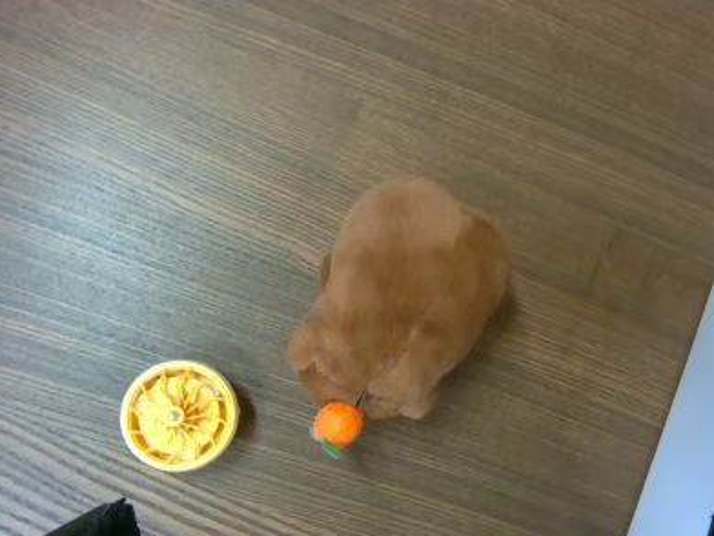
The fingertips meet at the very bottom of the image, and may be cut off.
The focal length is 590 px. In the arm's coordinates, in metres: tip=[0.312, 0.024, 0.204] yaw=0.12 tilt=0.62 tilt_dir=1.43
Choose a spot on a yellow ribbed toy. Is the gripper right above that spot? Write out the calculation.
Yellow ribbed toy: at (179, 405)
Where the gripper would land: (346, 446)
Gap right in the picture ≈ -0.077 m
Gap up in the picture ≈ 0.020 m
Picture right, in the arm's axes = (cos(yaw), sin(yaw)) = (cos(0.12), sin(0.12)) = (0.993, 0.120)
Picture up, in the arm's axes = (-sin(yaw), cos(yaw)) = (-0.120, 0.993)
Move = gap right × picture right + gap up × picture up = -0.077 × (0.993, 0.120) + 0.020 × (-0.120, 0.993) = (-0.079, 0.011) m
New position = tip + move = (0.312, 0.024) + (-0.079, 0.011) = (0.233, 0.035) m
Distance to move = √((-0.079)² + 0.011²) = 0.080 m
Lined up (within 0.02 m)? 0.080 ≥ 0.02, so no
